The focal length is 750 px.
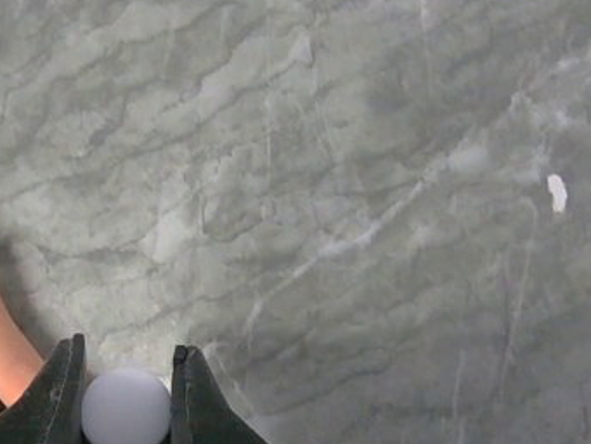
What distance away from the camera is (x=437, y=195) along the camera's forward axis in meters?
0.178

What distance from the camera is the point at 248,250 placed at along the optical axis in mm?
182

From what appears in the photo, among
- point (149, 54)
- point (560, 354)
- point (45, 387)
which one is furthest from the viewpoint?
point (149, 54)

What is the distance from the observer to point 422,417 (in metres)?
0.171

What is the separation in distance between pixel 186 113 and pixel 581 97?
0.089 m

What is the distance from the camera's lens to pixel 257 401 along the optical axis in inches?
6.94

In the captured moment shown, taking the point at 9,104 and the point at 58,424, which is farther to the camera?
the point at 9,104

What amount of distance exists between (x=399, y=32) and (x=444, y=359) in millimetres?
76

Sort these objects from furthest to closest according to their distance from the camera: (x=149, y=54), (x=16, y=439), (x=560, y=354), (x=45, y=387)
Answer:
1. (x=149, y=54)
2. (x=560, y=354)
3. (x=45, y=387)
4. (x=16, y=439)

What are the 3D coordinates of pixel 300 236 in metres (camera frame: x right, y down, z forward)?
(0.001, 0.004, 0.180)

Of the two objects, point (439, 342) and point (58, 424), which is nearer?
point (58, 424)

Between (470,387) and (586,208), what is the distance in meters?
0.045

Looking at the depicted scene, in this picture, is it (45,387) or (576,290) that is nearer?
(45,387)

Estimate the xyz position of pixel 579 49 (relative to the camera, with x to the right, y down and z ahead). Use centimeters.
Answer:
(6.0, -3.7, 17.8)

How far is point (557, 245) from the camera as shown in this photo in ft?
0.568

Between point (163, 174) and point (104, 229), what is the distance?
0.021 m

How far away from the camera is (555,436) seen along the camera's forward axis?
16.8cm

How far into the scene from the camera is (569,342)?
0.170 metres

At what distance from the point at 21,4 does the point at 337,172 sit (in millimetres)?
98

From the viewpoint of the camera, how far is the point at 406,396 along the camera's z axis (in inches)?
6.79

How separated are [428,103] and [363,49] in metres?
0.020

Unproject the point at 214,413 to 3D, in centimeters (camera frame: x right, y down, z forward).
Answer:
(-1.1, 2.6, 10.2)

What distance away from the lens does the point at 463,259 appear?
175mm
